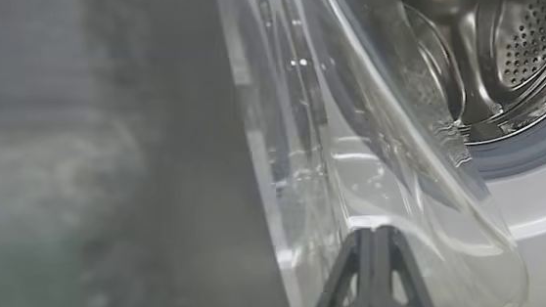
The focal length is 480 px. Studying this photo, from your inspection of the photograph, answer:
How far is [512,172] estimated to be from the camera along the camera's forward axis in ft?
1.685

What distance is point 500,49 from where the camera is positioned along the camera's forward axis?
775 millimetres

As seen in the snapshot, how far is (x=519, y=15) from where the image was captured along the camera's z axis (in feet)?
2.435

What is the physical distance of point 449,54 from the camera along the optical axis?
0.823 m

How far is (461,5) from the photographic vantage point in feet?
2.602

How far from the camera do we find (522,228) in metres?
0.530
